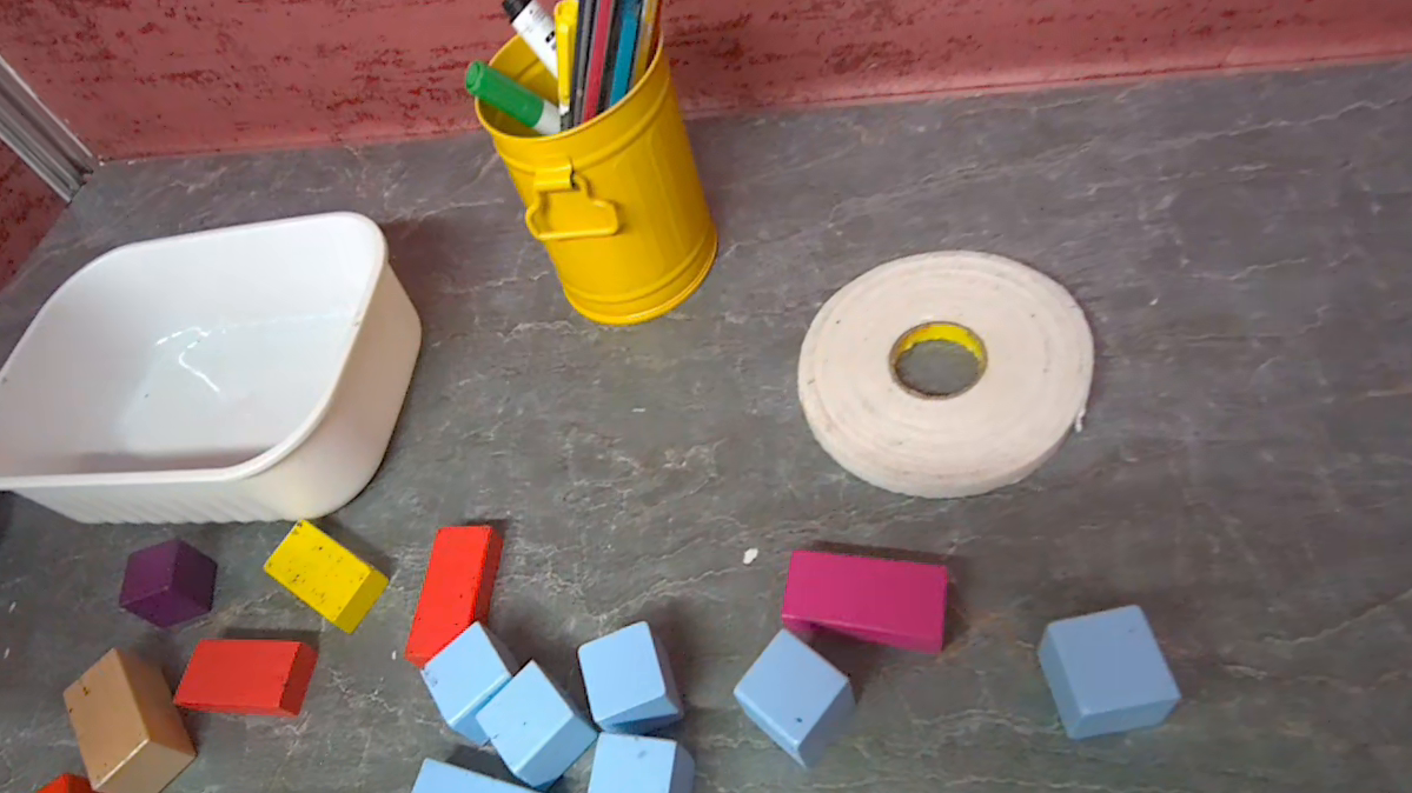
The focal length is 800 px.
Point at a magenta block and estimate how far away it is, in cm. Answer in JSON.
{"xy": [861, 597], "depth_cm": 30.6}
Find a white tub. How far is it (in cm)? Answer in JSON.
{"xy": [201, 386], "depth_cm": 50.6}
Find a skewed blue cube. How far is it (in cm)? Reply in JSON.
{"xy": [1105, 665], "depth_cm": 25.7}
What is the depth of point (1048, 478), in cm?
32.4
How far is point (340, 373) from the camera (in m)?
0.377
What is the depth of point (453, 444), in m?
0.423
